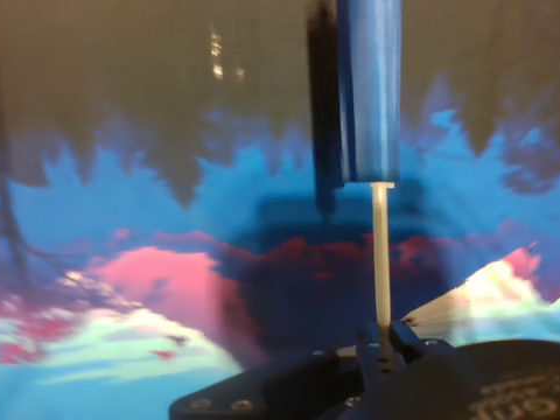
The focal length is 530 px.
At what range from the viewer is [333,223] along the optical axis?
0.497m

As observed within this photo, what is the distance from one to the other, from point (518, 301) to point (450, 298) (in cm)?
7.0

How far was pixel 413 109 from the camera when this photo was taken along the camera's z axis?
48.2cm

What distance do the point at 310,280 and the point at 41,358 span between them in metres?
0.263

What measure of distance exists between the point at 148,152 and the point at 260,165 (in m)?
0.100

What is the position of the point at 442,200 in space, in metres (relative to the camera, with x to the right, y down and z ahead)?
(0.155, -0.009, 0.499)

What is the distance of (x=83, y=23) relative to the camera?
45.2 cm

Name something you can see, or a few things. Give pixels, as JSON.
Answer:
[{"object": "flag", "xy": [368, 86]}, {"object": "thin white stick", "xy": [380, 257]}]

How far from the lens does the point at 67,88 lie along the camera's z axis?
461 mm

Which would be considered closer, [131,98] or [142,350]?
[131,98]

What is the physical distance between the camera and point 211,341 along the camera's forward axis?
1.673 ft

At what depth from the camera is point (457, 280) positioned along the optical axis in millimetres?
514

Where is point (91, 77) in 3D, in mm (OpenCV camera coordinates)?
(-162, -114, 461)

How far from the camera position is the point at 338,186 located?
19.31 inches

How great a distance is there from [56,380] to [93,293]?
9.4 cm

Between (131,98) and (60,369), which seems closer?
(131,98)

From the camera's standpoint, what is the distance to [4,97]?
1.506ft
